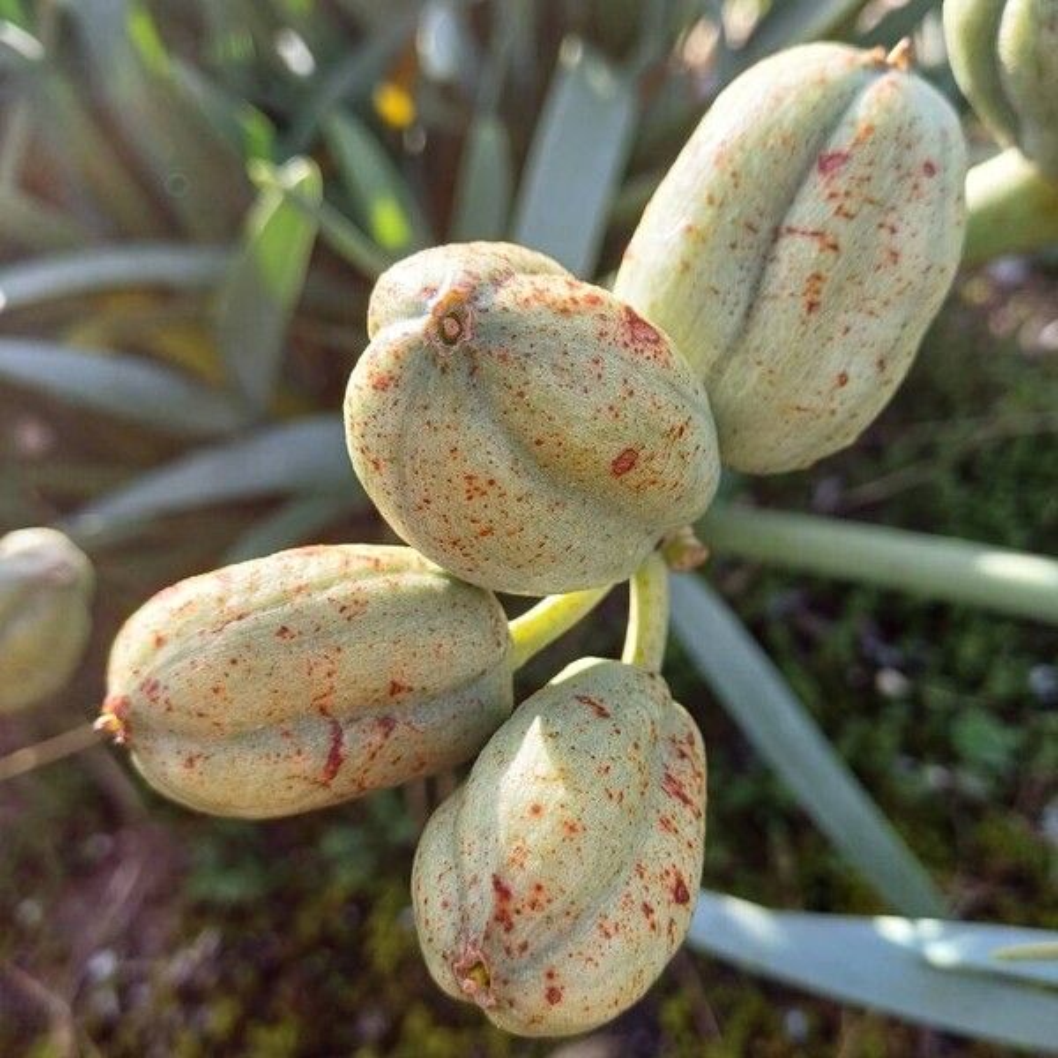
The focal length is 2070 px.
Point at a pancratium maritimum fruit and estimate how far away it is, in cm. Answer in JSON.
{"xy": [804, 245], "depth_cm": 16.9}
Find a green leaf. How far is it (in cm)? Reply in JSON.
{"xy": [796, 748], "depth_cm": 23.3}
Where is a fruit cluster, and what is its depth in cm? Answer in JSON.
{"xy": [559, 503], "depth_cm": 15.7}
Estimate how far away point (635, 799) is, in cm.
15.9
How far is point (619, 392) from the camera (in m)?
0.153
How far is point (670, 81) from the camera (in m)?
0.301
